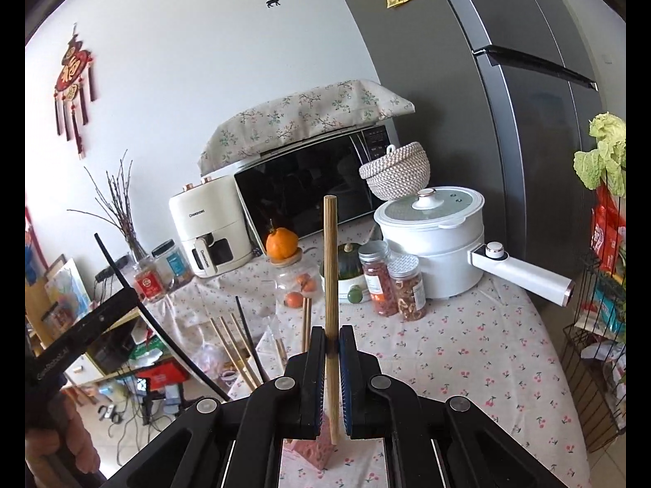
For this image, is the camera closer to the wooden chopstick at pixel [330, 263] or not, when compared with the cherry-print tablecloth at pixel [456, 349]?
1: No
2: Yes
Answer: 2
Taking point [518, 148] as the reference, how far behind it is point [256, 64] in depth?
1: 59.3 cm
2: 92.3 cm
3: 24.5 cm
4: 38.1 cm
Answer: 4
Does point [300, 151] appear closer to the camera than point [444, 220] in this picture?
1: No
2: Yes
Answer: 1
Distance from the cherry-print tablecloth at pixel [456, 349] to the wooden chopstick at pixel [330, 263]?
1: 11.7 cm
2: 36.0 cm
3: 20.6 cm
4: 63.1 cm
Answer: 2
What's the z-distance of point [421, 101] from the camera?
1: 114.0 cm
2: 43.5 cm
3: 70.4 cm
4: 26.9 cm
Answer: 3
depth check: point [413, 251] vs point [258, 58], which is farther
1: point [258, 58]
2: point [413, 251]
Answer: 1
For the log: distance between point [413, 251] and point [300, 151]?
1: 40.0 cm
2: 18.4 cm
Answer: 1
